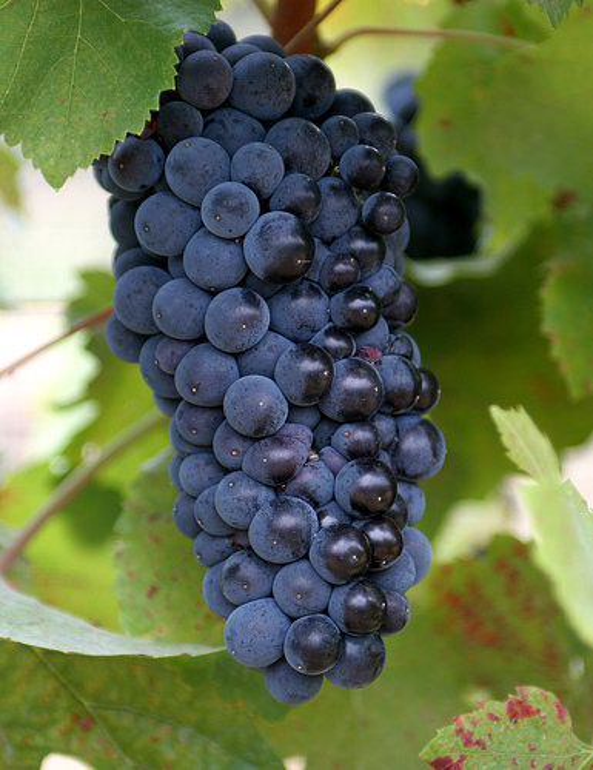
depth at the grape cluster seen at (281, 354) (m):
0.27
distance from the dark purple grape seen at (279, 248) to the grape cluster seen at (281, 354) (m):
0.02
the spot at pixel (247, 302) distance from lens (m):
0.27
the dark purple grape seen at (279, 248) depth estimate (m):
0.27
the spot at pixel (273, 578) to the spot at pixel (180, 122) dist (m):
0.10
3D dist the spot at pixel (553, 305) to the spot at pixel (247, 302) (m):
0.13
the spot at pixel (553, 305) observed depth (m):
0.37
